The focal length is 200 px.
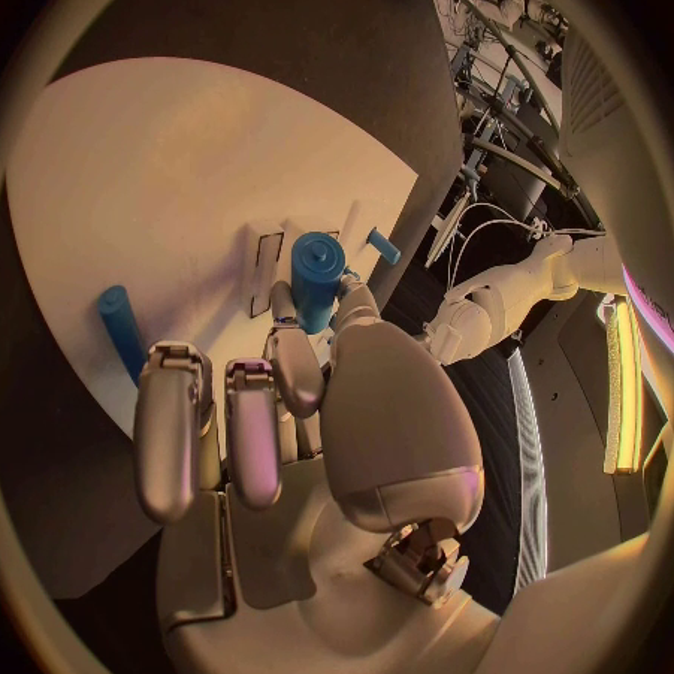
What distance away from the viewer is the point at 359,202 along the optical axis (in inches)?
7.10

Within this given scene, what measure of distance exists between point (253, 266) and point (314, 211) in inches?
2.39

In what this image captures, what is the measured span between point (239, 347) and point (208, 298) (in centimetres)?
6.3

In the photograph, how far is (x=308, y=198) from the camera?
0.417 feet

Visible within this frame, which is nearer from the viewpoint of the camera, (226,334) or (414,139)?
(226,334)

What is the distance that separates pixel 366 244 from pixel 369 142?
12.1 cm

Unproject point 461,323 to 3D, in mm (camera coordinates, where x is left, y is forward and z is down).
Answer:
(-227, 328, -20)

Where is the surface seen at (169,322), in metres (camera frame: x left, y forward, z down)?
(0.095, 0.090, -0.007)

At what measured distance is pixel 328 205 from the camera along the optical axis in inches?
5.84

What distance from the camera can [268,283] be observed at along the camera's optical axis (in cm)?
13.1

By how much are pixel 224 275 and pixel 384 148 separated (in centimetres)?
17.0

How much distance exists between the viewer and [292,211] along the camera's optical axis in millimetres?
123

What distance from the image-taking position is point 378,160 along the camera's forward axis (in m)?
0.163

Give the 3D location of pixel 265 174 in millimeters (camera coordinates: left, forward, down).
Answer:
(38, 90, -70)

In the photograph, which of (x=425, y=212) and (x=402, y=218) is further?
(x=425, y=212)

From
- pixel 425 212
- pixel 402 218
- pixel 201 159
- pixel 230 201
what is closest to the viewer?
pixel 201 159

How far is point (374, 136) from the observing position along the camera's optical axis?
0.138 metres

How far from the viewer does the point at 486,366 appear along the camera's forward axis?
1.897 metres

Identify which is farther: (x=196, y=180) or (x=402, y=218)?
(x=402, y=218)

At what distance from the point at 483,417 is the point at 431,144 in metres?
1.793

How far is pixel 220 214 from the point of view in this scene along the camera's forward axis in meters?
0.084

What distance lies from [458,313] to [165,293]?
402 millimetres

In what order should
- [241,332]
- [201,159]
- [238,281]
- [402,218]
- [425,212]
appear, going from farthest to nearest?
[425,212] > [402,218] > [241,332] > [238,281] > [201,159]
